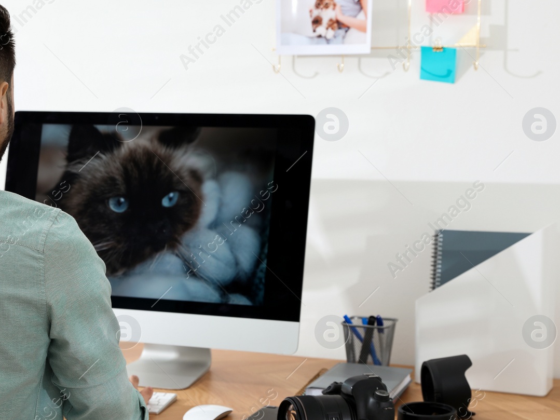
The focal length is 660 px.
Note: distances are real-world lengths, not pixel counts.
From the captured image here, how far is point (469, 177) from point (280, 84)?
1.60ft

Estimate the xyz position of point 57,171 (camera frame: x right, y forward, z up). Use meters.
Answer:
(-0.45, 1.29, 0.08)

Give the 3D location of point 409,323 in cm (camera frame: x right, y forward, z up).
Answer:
(30, 154, -26)

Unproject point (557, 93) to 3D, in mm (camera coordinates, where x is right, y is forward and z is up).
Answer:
(587, 1449, 246)

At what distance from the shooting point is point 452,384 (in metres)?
1.12

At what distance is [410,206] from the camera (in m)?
1.54

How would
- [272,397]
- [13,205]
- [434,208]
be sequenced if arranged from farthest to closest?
1. [434,208]
2. [272,397]
3. [13,205]

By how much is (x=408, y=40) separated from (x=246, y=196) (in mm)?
570

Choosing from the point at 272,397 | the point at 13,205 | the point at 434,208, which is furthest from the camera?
the point at 434,208

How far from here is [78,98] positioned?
67.3 inches

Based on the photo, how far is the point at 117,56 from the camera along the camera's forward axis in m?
1.67

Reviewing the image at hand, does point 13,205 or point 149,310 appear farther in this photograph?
point 149,310

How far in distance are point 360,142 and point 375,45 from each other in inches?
8.7

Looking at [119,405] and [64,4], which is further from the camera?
[64,4]

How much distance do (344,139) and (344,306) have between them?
0.40 m

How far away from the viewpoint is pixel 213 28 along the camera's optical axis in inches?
63.7

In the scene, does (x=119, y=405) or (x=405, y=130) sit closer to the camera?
(x=119, y=405)

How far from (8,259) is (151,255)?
0.51 meters

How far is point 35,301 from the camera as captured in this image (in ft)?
2.48

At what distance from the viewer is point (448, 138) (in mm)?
1505

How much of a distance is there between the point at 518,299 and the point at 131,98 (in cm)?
103

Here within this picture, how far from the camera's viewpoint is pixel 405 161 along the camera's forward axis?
1531mm

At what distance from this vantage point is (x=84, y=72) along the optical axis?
5.57ft
